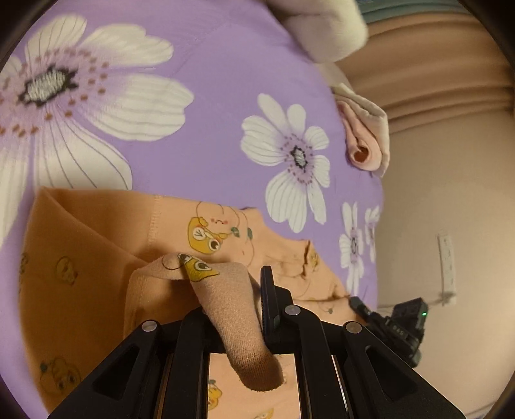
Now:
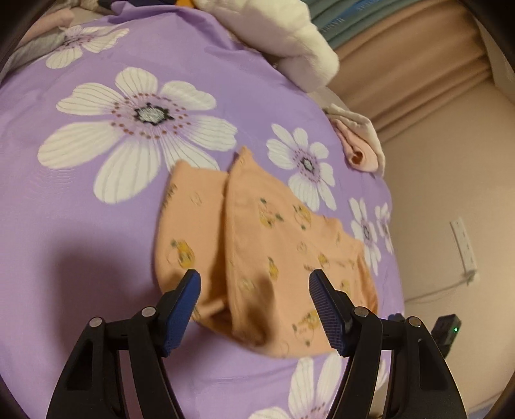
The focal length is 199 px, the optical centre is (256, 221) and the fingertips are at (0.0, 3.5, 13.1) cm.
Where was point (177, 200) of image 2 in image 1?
[29, 282]
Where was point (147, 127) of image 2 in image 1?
[27, 113]
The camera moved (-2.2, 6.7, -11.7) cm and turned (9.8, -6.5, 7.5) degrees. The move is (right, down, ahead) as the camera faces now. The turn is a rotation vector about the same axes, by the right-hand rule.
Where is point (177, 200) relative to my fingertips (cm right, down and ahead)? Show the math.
Same point in image 1: (29, 282)
Lens distortion: too large to triangulate
Depth ≈ 16.3 cm
Right of the camera ≈ -6.9 cm
Down from the camera ≈ -1.8 cm
Offset = (right, down, depth) − fingertips = (-6.9, -1.8, 16.3) − (0.0, 3.5, 13.1) = (-6.9, -5.3, 3.2) cm
Between the fingers? no
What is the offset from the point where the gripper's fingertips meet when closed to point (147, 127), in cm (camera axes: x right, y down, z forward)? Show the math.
Same point in image 1: (27, 113)
Lens distortion: too large to triangulate
Depth ≈ 18.5 cm
Right of the camera ≈ -12.5 cm
Down from the camera ≈ -10.7 cm
Offset = (right, down, depth) − fingertips = (-12.5, -10.7, 18.5) − (0.0, 3.5, 13.1) = (-12.5, -14.2, 5.4) cm
Between the fingers? no
